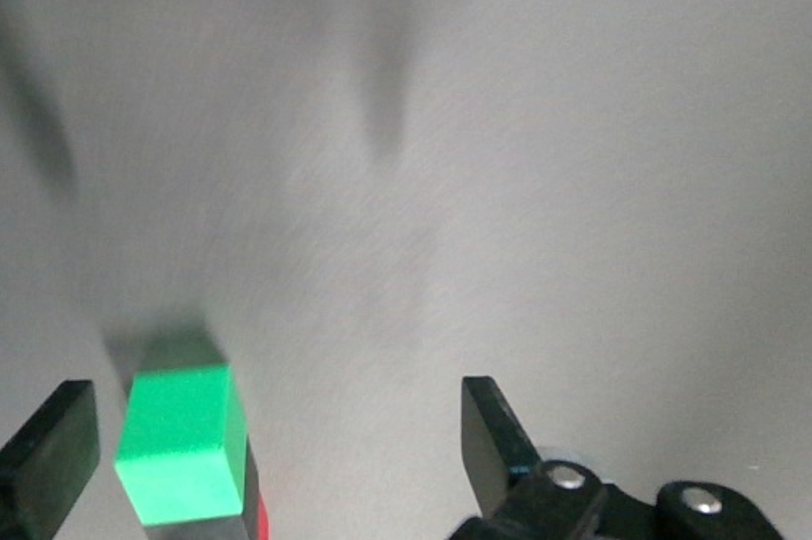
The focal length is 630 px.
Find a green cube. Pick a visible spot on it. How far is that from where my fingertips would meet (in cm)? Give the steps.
Where the fingertips would meet: at (281, 419), depth ≈ 16.4 cm
Green cube: at (180, 458), depth ≈ 18.7 cm
Forward = object depth − fingertip depth = 18.7 − 16.4 = 2.3 cm
Right of the fingertips ≈ -3.2 cm
Down from the fingertips ≈ 2.1 cm
Distance = √(forward² + right² + down²) = √(2.3² + (-3.2)² + 2.1²) = 4.5 cm
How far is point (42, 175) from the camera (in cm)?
17.6
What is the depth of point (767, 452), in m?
0.274
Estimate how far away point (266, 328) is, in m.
0.213
